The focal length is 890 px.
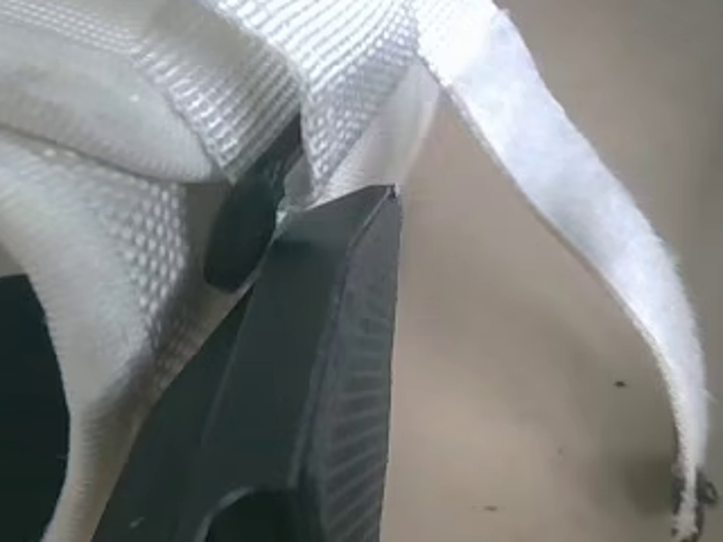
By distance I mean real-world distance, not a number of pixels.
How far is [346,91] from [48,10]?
29 millimetres

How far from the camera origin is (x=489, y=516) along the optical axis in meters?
0.152

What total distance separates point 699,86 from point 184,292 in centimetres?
18.9

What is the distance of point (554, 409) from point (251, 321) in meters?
0.103

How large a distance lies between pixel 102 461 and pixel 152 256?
19 millimetres

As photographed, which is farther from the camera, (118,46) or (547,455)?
(547,455)

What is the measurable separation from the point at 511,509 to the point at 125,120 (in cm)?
10.1

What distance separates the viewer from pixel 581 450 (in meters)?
0.160

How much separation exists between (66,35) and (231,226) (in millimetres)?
23

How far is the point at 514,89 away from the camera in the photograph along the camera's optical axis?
11.6 cm

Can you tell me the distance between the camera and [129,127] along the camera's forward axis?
0.080 meters

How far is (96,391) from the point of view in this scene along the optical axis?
0.273 ft

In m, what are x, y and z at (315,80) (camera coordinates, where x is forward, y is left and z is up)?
(0.079, 0.004, 0.017)

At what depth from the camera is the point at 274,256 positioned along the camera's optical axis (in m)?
0.083

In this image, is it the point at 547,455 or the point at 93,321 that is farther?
the point at 547,455

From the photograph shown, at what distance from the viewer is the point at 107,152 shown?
0.265 feet

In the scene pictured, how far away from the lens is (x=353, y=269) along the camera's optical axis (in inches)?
3.21

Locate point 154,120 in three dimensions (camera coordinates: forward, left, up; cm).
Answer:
(8.0, 1.8, 1.3)

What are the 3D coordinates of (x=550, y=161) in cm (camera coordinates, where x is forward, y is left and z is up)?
(12.0, -2.6, 1.5)

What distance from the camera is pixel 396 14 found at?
0.090m
